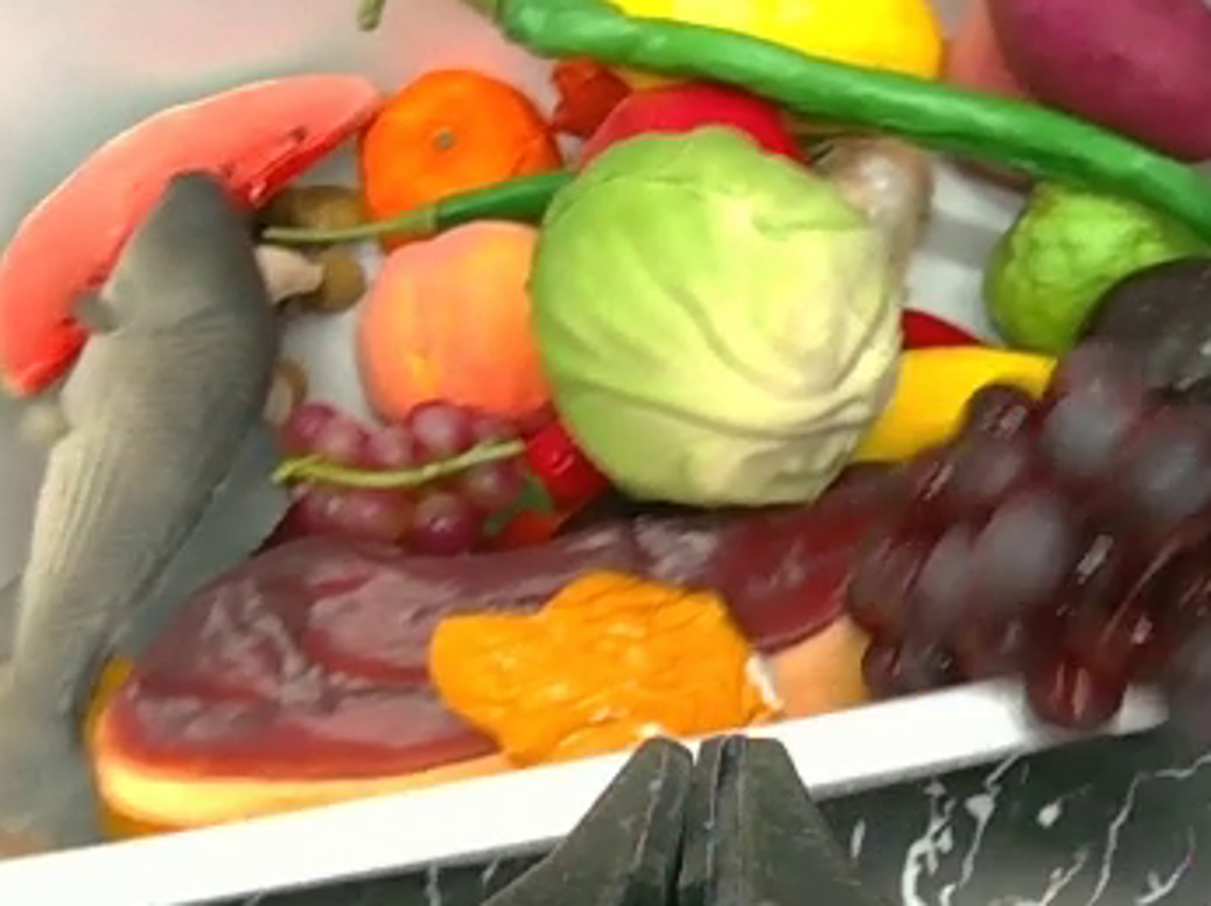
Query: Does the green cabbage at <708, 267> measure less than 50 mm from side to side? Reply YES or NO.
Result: NO
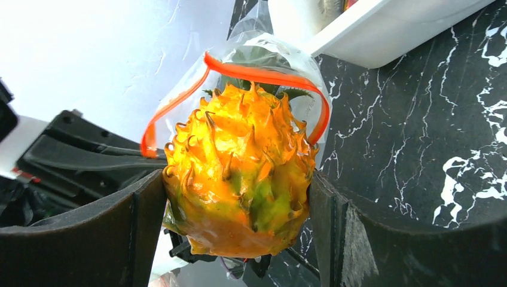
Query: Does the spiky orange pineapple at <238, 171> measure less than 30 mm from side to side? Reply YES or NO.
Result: NO
